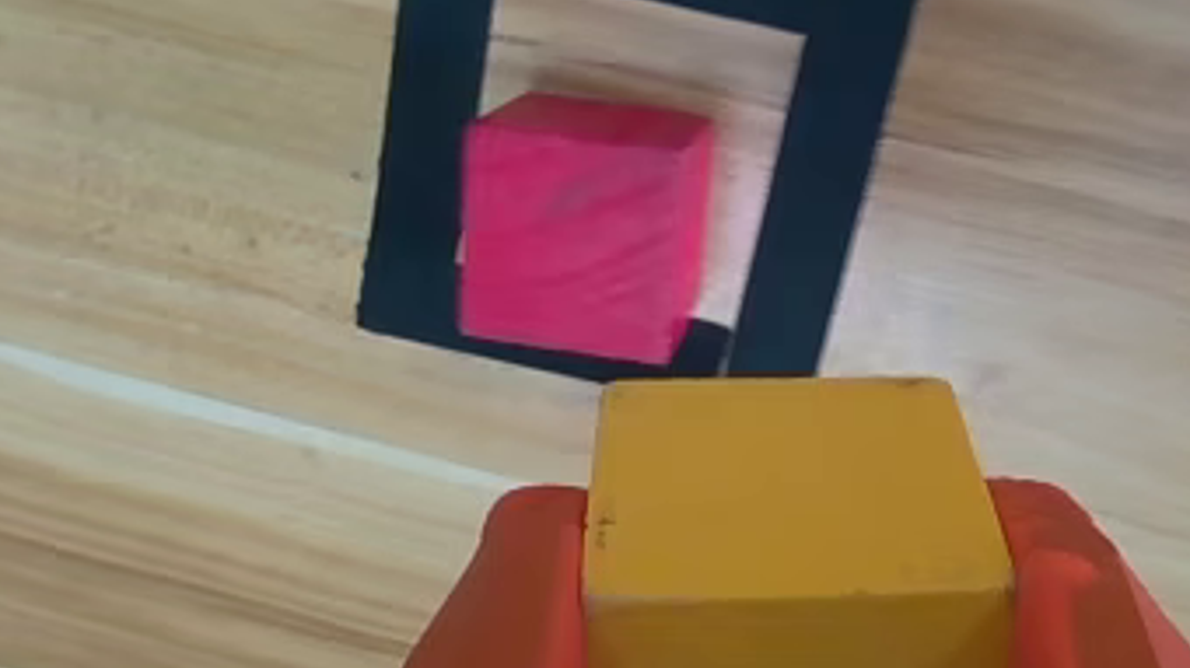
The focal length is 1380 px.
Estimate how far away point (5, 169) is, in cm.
30.3
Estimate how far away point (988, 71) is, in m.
0.27
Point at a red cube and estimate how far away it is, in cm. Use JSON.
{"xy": [582, 190], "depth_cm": 24.1}
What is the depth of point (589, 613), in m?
0.13
